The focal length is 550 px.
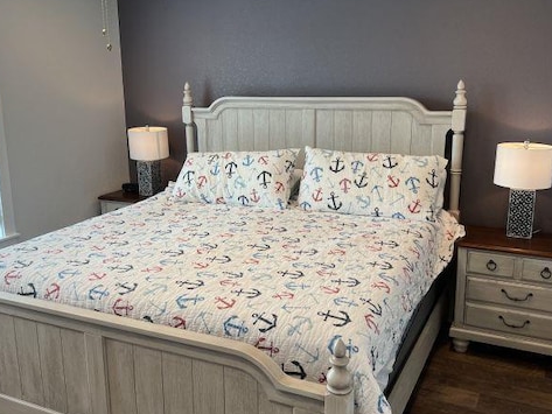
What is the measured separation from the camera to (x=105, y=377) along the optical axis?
2.03m

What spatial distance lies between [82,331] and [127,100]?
2656mm

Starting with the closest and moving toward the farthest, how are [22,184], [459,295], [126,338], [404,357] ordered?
[126,338] → [404,357] → [459,295] → [22,184]

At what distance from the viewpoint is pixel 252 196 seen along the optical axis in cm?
335

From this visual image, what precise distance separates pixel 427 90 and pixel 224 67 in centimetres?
143

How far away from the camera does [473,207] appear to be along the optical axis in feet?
11.1

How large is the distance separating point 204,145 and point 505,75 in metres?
2.03

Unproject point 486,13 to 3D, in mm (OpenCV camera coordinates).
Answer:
(1195, -1102, 3135)

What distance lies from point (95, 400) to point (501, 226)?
2.46 m

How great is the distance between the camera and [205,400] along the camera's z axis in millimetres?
1872

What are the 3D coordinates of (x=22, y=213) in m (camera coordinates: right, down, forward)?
(-1.67, 0.05, 3.64)

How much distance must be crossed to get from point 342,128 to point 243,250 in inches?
52.1

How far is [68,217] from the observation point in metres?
3.98

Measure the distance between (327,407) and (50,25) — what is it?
3.20 meters

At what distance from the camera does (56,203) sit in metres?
3.87

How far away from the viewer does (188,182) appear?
139 inches

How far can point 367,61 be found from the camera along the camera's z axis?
348cm

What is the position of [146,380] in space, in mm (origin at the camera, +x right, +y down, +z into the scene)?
(-460, 617, 1968)

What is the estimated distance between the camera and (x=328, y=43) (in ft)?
11.7

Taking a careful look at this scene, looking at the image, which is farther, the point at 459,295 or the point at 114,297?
the point at 459,295

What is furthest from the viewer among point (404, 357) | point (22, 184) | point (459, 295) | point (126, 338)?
point (22, 184)

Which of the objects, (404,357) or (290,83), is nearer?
(404,357)
